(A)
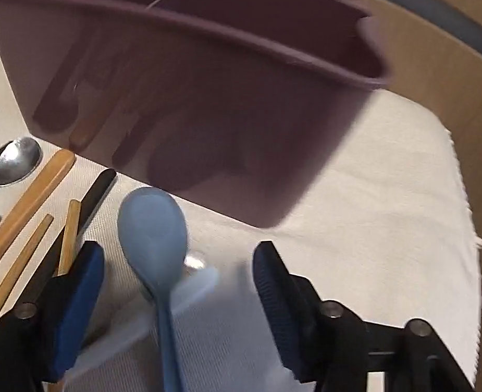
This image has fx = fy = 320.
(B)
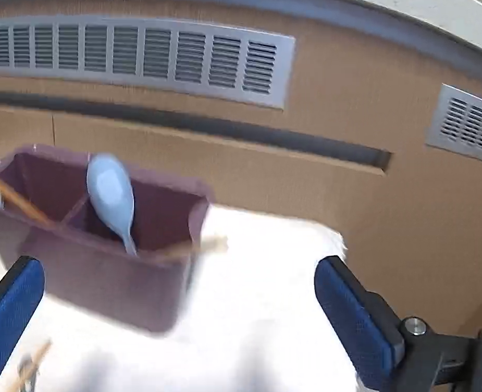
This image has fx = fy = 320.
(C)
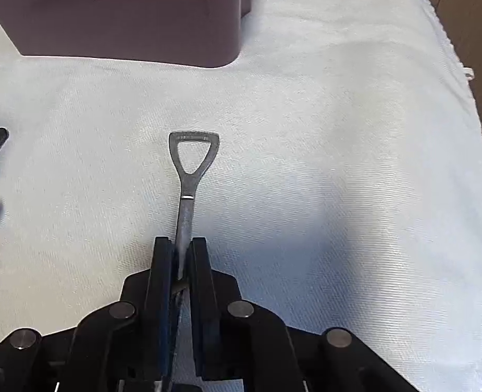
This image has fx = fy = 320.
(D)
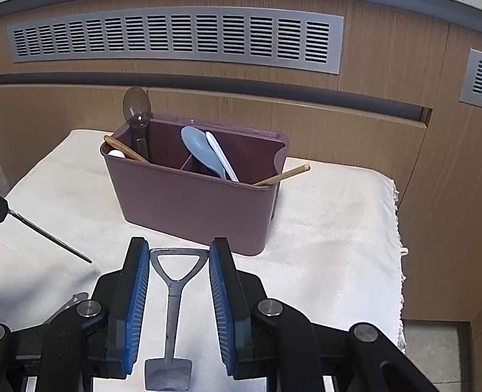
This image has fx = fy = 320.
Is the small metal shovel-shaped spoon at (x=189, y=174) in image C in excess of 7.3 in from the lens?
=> nope
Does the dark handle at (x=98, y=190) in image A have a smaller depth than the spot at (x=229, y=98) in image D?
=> yep
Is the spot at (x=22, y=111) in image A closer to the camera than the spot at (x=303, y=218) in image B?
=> yep
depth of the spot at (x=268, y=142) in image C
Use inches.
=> 6.1
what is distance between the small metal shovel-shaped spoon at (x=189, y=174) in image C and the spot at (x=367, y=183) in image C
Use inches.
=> 3.3
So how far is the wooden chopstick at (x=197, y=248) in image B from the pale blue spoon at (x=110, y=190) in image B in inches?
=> 3.3
